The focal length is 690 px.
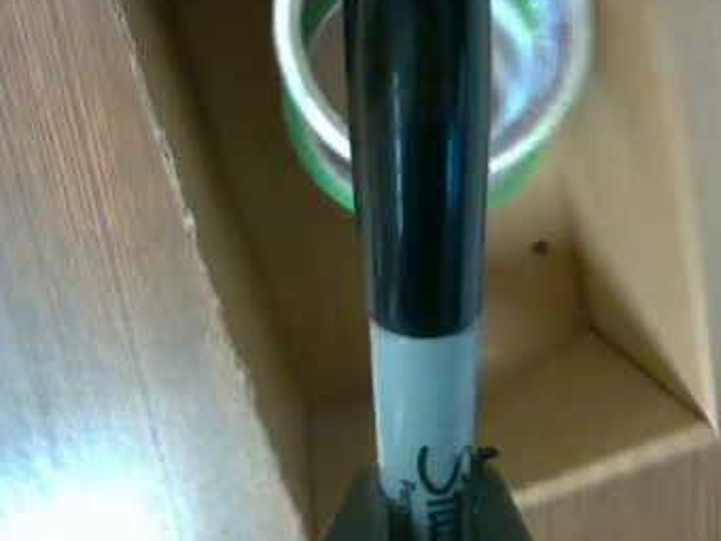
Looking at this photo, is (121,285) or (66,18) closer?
(66,18)

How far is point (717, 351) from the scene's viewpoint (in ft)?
0.68

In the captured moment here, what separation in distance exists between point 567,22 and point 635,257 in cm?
8.4

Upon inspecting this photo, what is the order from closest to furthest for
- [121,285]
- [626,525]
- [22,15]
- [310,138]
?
[310,138] < [22,15] < [121,285] < [626,525]

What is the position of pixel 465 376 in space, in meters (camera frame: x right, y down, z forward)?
(0.013, 0.013, 0.082)

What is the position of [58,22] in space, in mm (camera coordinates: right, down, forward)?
(-106, -88, 252)

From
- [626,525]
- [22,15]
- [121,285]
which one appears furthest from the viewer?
[626,525]

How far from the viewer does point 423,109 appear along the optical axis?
69mm

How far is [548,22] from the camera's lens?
203 millimetres

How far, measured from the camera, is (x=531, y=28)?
0.679ft

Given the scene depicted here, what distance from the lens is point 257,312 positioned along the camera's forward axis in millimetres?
266

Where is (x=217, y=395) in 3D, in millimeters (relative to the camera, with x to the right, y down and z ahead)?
(-59, 52, 297)

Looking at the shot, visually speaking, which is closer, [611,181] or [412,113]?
[412,113]

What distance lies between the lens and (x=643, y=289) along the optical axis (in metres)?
0.23

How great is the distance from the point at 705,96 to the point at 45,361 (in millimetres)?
259

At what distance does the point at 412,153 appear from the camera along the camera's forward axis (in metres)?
0.07

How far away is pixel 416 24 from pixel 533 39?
156 millimetres

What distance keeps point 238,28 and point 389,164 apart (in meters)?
0.20

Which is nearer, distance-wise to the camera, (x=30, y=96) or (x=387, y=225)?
(x=387, y=225)

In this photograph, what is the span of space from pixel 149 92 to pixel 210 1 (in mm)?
99

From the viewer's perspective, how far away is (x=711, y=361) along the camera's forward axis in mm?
202

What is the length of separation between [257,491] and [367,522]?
9.77 inches

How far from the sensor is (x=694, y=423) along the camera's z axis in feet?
0.69
